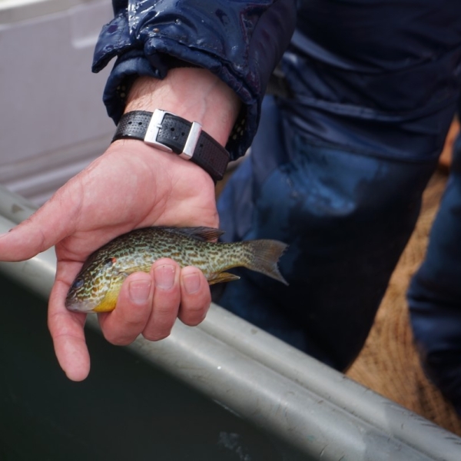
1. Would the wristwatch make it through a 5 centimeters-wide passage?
yes
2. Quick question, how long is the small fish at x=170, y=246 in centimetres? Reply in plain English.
Physically, the small fish at x=170, y=246 is about 11 centimeters in length.
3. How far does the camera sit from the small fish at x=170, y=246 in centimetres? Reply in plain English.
The small fish at x=170, y=246 has a depth from the camera of 61 centimeters.
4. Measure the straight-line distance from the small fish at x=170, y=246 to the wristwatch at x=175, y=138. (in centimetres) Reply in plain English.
The small fish at x=170, y=246 and the wristwatch at x=175, y=138 are 6 centimeters apart.
